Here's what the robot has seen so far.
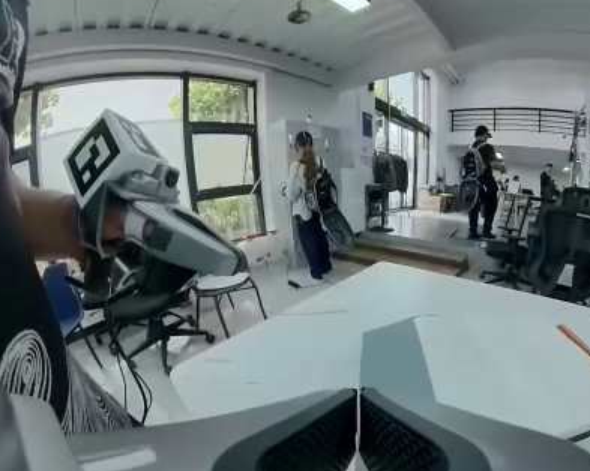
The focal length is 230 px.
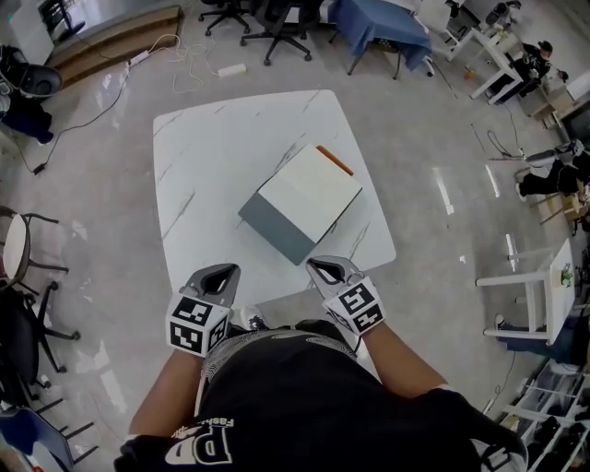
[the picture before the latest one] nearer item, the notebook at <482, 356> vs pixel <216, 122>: The notebook at <482, 356>.
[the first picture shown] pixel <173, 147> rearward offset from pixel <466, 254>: 0.42 m.
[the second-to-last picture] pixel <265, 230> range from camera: 3.56 m.
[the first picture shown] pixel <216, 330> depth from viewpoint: 1.77 m.
